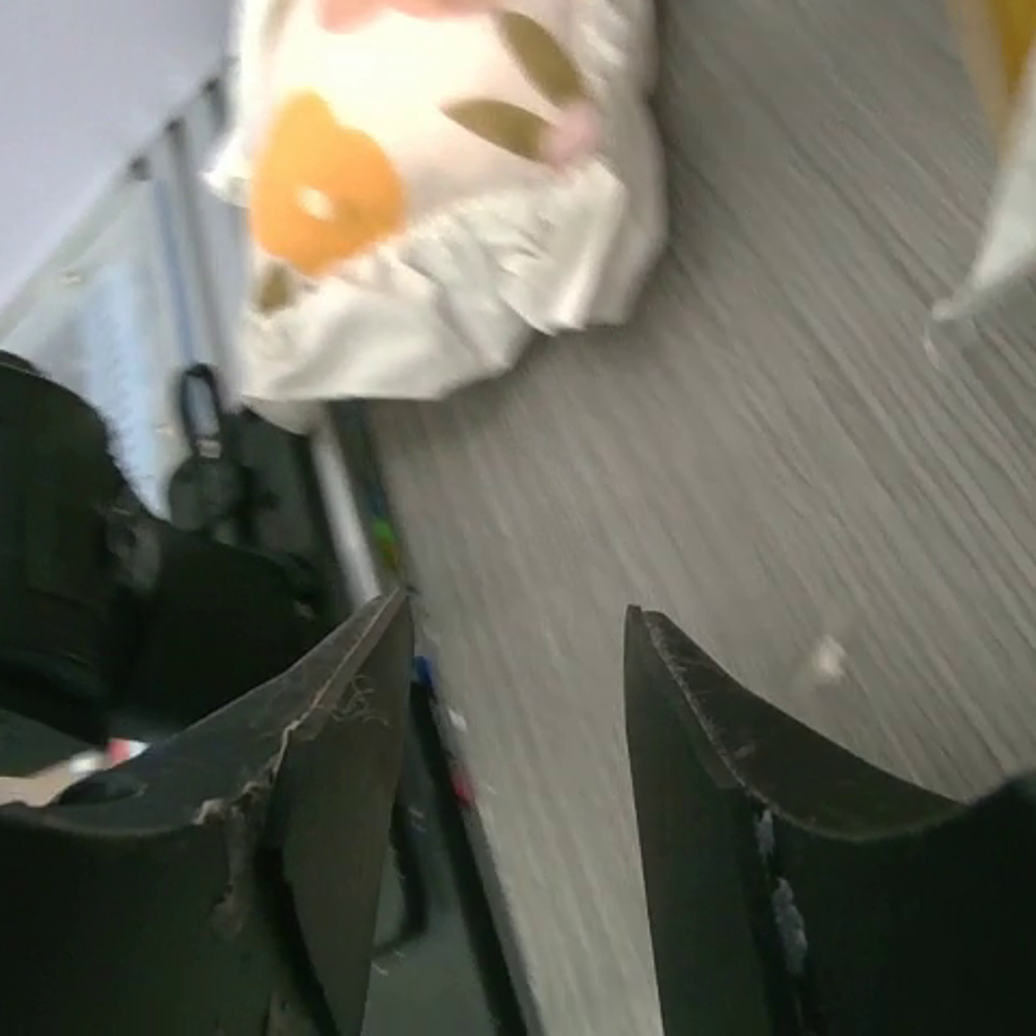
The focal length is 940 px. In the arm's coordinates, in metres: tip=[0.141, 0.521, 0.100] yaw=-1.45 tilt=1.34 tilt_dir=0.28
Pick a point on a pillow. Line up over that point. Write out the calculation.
Pillow: pixel (434, 162)
Going straight down, the gripper lands at: (732, 718)
Gap right in the image ≈ -0.048 m
Gap up in the image ≈ 0.146 m
Image right, in the arm's axes = (cos(yaw), sin(yaw)) = (cos(-1.45), sin(-1.45)) = (0.121, -0.993)
Image up, in the arm's axes = (-sin(yaw), cos(yaw)) = (0.993, 0.121)
Move = gap right × image right + gap up × image up = -0.048 × (0.121, -0.993) + 0.146 × (0.993, 0.121) = (0.139, 0.065) m
New position = tip + move = (0.141, 0.521) + (0.139, 0.065) = (0.280, 0.586) m
Distance to move = √(0.139² + 0.065²) = 0.153 m
Lined up already (within 0.02 m)? 0.153 ≥ 0.02, so no
